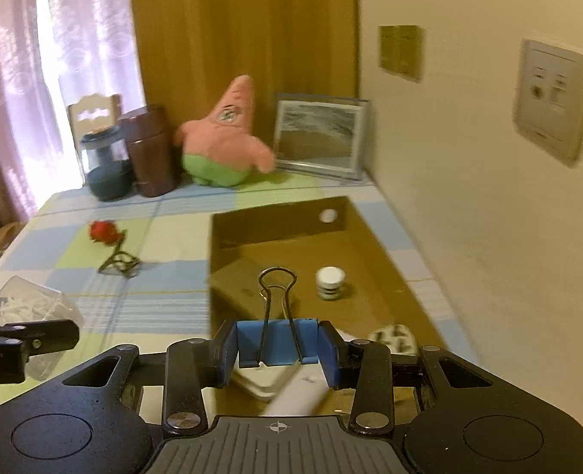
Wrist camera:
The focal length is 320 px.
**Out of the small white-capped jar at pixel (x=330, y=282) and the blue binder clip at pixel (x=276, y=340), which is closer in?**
The blue binder clip

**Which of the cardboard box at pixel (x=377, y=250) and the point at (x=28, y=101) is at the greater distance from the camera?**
The point at (x=28, y=101)

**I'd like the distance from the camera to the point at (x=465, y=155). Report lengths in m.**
0.336 m

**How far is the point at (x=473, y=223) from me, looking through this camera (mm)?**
336 mm

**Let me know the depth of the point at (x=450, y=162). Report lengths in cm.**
37.5 cm

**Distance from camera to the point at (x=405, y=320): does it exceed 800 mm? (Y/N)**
N

